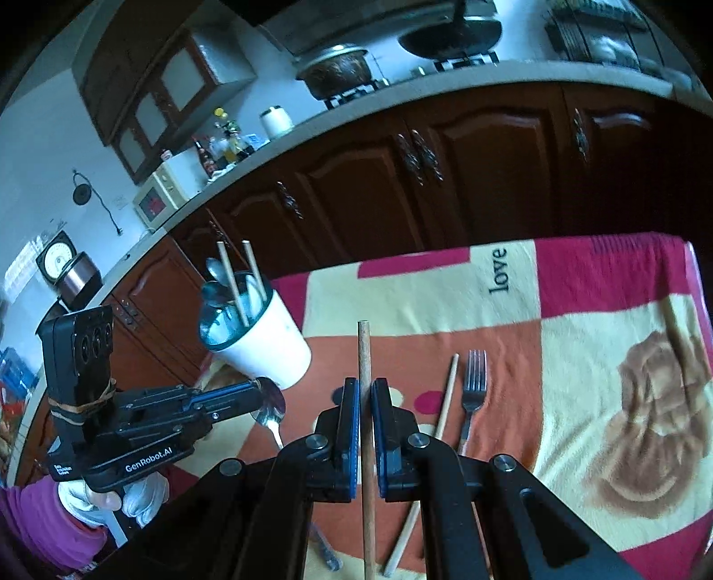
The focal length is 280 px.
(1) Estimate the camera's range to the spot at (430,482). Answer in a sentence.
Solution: The depth is 5.5 centimetres.
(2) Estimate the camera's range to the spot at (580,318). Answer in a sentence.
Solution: The depth is 22.9 centimetres.
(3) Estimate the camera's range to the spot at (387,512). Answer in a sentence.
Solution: The depth is 18.4 centimetres.
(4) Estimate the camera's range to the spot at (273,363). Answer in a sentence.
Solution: The depth is 32.6 centimetres.
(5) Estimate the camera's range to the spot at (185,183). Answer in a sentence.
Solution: The depth is 120.8 centimetres.
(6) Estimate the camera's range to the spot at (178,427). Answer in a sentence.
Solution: The depth is 12.5 centimetres.
